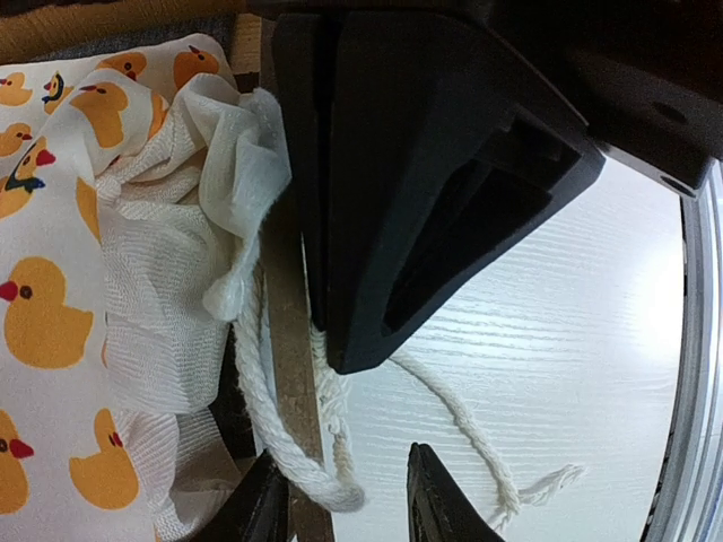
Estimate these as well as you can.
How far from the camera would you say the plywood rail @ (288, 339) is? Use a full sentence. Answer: From the viewpoint of this photo, the plywood rail @ (288, 339) is 8.4 centimetres away.
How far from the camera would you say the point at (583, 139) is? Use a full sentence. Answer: From the viewpoint of this photo, the point at (583, 139) is 6.1 centimetres away.
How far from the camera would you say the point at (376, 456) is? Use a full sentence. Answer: From the viewpoint of this photo, the point at (376, 456) is 17.7 centimetres away.
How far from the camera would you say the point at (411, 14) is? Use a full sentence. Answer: From the viewpoint of this photo, the point at (411, 14) is 3.7 centimetres away.
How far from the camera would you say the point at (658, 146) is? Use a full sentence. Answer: From the viewpoint of this photo, the point at (658, 146) is 5.2 centimetres away.
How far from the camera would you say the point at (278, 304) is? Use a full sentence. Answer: From the viewpoint of this photo, the point at (278, 304) is 8.5 centimetres away.
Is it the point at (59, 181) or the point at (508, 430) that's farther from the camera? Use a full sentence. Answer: Of the pair the point at (59, 181) and the point at (508, 430), the one farther out is the point at (508, 430).
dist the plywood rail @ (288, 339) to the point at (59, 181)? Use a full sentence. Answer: As the crow flies, the plywood rail @ (288, 339) to the point at (59, 181) is 6.2 centimetres.
